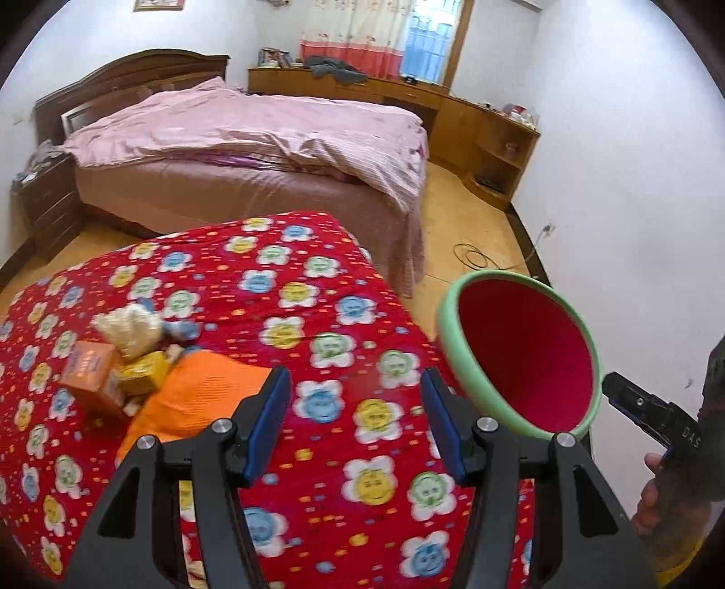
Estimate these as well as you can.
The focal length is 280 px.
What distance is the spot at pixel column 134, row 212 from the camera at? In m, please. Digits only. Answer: 0.911
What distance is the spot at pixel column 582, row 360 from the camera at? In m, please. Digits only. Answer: 0.285
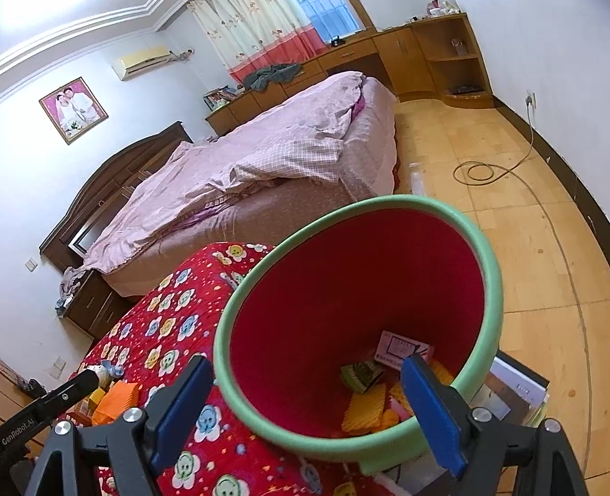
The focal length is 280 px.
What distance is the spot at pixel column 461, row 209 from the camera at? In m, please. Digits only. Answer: 1.041
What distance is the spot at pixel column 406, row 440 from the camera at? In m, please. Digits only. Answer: 0.121
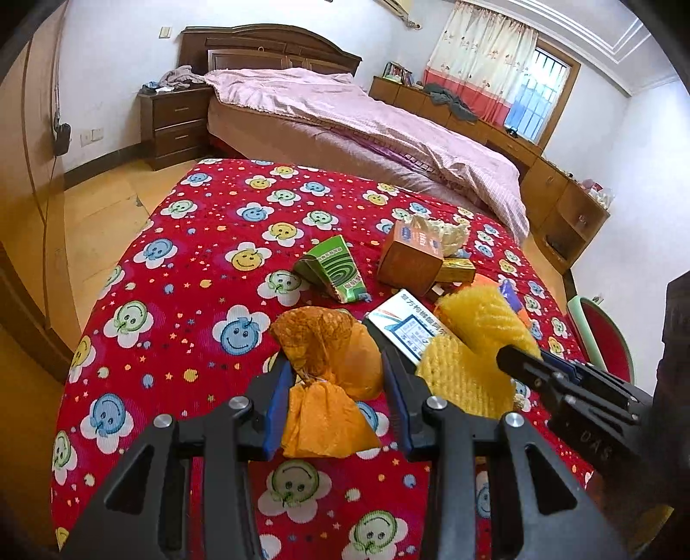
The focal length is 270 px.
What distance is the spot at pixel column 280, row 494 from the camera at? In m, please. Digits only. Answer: 0.106
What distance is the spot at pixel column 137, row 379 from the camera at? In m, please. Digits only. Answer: 0.121
